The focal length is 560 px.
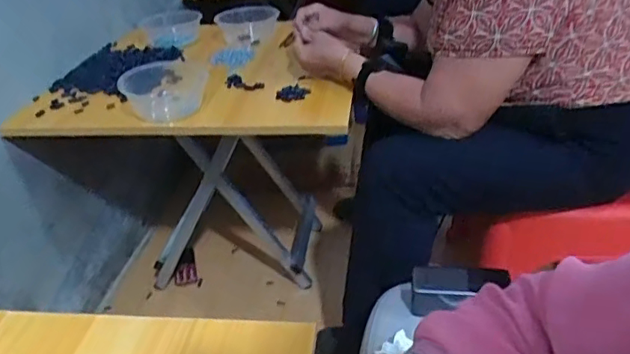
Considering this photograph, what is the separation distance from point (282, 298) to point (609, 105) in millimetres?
792

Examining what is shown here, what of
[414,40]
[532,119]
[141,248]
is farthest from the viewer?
[141,248]

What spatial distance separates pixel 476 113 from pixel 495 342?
59.4cm

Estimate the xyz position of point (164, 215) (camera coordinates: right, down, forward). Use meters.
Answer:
(-0.390, 0.099, 1.440)

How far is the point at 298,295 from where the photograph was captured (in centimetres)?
128.5

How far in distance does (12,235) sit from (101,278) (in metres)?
0.31

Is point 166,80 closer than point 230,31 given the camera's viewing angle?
Yes

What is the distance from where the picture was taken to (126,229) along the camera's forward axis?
1.42 m

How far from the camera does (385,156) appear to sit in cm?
88.5

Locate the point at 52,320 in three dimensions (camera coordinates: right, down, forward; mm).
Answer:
(-250, 137, 524)

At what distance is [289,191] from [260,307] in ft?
1.02

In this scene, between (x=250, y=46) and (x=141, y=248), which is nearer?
(x=250, y=46)

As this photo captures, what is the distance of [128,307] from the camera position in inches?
51.83

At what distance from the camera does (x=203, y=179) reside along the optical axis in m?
1.18

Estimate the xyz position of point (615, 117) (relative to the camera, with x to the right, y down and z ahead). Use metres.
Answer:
(0.452, -0.089, 0.852)

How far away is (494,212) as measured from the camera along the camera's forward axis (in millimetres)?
963

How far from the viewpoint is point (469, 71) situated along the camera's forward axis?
803 millimetres

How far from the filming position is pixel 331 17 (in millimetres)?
1074

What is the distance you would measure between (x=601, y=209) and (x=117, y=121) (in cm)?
84.3

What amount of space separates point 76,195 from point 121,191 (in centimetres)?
18.5

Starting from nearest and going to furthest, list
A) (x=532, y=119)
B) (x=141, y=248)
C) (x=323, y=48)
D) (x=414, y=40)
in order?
(x=532, y=119), (x=323, y=48), (x=414, y=40), (x=141, y=248)

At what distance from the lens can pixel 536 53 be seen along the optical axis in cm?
78.7

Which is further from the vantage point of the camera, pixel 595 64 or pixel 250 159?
pixel 250 159
